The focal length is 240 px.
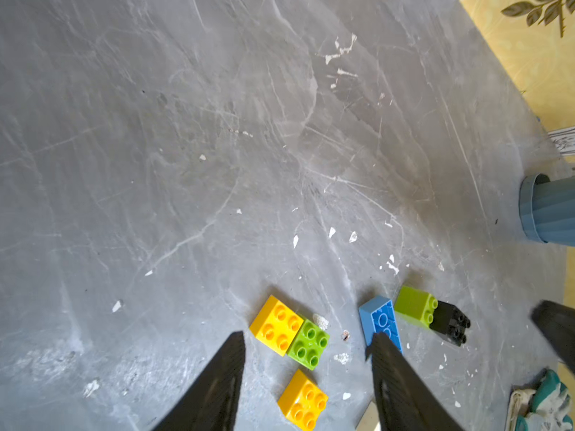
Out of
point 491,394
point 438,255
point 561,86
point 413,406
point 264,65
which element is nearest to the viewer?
point 413,406

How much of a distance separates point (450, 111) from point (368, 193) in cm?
21.8

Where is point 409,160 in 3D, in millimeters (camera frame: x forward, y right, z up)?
(307, 163, 69)

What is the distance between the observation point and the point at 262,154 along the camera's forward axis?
0.22 meters

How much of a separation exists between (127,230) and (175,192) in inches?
1.57

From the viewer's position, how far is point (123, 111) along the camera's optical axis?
0.579 ft

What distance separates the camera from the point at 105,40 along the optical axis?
0.17m

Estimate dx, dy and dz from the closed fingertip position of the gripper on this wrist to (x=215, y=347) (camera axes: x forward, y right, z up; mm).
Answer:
(105, -64, -51)

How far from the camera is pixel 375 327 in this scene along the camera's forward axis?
9.93 inches

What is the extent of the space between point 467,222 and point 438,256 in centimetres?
9.1

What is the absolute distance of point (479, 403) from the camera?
1.195 feet

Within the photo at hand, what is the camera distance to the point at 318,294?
24.3 centimetres

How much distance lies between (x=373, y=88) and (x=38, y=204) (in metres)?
0.32

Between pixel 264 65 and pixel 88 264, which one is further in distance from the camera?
pixel 264 65

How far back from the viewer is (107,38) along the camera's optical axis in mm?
173

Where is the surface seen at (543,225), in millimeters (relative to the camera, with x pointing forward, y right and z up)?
(423, 487, -18)

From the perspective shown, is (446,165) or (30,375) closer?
(30,375)

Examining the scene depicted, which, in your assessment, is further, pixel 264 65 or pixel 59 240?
pixel 264 65

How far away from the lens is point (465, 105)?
371mm

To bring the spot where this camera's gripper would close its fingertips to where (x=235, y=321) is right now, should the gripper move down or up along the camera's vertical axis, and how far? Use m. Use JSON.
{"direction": "down", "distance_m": 0.035}

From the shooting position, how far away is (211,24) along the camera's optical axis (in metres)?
0.20

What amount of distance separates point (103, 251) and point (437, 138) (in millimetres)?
401

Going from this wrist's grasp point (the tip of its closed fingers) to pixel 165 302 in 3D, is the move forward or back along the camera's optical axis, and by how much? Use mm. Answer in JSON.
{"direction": "forward", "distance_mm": 90}

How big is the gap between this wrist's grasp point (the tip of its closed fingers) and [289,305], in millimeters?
137

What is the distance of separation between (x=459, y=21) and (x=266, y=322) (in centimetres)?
52.0

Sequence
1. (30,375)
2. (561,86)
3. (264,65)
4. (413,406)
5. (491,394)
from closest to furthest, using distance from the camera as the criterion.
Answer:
(413,406)
(30,375)
(264,65)
(491,394)
(561,86)

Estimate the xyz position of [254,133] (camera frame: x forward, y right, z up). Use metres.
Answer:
(0.217, -0.029, 0.069)
